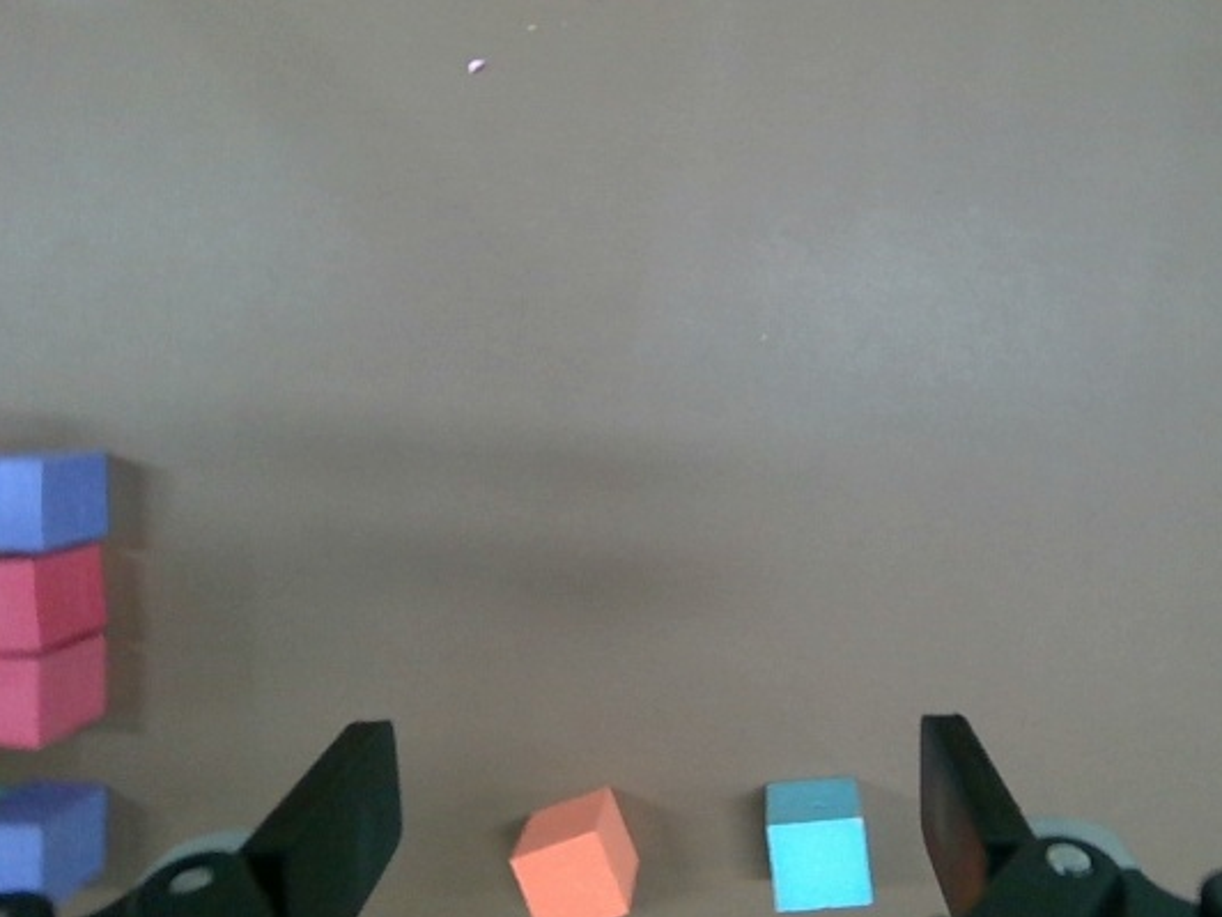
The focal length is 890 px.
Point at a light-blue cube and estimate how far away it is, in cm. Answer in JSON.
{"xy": [814, 817], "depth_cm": 57.4}
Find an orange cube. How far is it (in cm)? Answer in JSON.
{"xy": [573, 860], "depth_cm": 56.5}
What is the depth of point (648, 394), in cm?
61.1
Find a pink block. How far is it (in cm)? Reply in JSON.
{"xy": [42, 603], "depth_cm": 57.4}
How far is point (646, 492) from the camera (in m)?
0.614
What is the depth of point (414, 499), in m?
0.620
